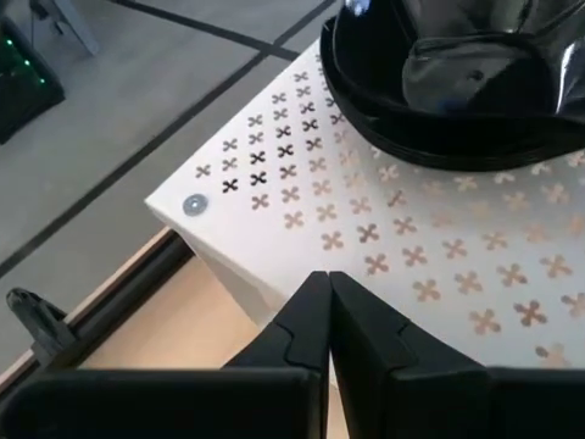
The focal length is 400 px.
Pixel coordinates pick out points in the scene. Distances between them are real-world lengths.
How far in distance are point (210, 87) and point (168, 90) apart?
0.24 metres

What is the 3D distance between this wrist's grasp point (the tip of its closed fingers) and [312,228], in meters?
0.03

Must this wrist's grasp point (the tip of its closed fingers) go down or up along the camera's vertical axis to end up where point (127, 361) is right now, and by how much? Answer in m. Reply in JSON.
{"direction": "down", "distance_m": 0.075}

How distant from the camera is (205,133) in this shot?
5.739 ft

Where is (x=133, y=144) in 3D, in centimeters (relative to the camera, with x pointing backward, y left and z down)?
(-183.0, 73.8, -34.7)

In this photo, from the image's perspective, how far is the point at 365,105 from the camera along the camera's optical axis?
4.81 inches

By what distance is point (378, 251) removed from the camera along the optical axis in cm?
11.8

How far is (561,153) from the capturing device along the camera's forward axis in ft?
0.39

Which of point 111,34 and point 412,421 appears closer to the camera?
point 412,421

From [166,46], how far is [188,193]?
2.48 metres

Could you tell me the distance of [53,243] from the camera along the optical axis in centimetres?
157.5

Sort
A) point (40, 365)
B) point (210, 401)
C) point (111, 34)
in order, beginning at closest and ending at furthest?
point (210, 401)
point (40, 365)
point (111, 34)

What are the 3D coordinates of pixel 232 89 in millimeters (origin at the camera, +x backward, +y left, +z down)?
(-1901, 290, -623)

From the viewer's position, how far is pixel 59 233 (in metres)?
1.60

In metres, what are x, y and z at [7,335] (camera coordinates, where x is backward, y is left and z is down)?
(-1.357, 0.990, 0.405)

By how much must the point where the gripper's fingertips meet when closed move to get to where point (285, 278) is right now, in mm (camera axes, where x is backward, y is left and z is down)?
(-11, 13, -2)

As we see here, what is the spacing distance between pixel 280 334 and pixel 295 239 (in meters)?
0.06

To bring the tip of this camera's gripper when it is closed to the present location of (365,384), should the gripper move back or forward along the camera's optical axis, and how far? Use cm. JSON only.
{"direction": "back", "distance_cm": 3.8}

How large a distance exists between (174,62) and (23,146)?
0.90 m

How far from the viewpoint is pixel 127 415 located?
0.119 feet

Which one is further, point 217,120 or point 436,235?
point 217,120

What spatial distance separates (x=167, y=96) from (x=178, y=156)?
1.563ft

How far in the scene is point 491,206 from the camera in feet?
0.39

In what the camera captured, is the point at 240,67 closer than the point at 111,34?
Yes

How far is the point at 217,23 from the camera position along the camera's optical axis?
2.34 meters

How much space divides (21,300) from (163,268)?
0.10 metres

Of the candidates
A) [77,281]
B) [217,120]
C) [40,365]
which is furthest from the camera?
[217,120]
